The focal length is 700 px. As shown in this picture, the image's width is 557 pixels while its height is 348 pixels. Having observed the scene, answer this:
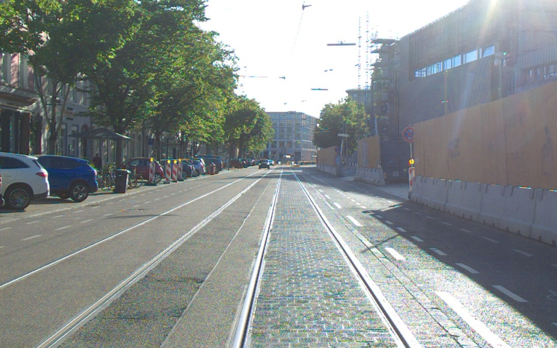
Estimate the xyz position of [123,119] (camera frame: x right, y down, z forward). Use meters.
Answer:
(-8.87, -2.97, 40.76)

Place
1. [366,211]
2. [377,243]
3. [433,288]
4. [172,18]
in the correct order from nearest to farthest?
[433,288] < [377,243] < [366,211] < [172,18]

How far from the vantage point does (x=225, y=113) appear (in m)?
76.3

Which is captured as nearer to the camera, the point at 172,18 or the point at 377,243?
the point at 377,243

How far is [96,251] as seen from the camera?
11.6 metres

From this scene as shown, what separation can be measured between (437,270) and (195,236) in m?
5.64

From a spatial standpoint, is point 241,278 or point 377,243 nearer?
point 241,278

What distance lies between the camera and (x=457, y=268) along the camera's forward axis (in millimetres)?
10064

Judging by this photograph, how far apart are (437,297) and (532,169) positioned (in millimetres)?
8116

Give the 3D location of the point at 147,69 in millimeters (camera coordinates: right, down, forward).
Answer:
(-7278, -5559, 39470)

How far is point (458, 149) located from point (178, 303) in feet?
49.6

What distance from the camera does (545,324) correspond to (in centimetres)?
677

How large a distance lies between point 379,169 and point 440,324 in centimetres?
3733

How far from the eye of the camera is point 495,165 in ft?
57.6

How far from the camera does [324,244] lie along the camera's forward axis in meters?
12.8

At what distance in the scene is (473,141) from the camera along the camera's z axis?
19.5m

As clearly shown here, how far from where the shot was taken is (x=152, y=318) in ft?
22.6

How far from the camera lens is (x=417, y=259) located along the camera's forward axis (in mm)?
11107

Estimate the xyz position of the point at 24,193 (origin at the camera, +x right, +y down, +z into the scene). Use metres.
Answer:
(-7.86, 0.57, 22.15)

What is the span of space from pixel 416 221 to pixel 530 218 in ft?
13.2

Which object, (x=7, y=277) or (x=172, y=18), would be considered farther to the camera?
(x=172, y=18)

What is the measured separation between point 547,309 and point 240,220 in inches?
446

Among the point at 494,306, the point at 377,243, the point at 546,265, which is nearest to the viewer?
the point at 494,306
